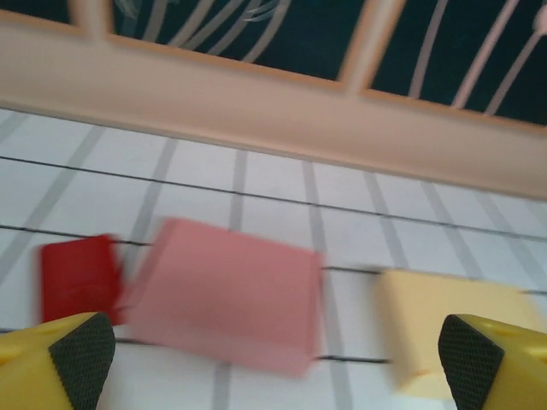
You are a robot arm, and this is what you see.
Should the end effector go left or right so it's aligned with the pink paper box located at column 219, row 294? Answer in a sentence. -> Compared with the jaws, the pink paper box located at column 219, row 294 is off to the left.
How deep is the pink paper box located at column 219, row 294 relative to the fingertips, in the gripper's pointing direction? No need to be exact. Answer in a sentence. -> The remaining forward travel before the fingers are even with the pink paper box located at column 219, row 294 is 14 cm.
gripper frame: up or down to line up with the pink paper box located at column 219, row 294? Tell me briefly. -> It's down.
